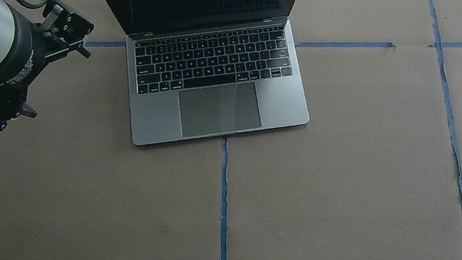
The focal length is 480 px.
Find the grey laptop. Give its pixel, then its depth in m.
(170, 28), 0.895 m
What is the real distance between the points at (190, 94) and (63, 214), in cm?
28.9
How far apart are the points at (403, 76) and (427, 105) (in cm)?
6.7
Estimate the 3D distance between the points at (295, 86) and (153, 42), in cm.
27.4
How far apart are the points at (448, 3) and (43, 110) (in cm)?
78.3
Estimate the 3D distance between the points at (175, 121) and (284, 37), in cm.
25.5
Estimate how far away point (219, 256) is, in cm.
76.5
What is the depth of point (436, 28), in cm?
91.1
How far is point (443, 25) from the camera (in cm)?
91.4
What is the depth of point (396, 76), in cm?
87.9
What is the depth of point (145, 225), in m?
0.783
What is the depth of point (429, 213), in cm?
79.1
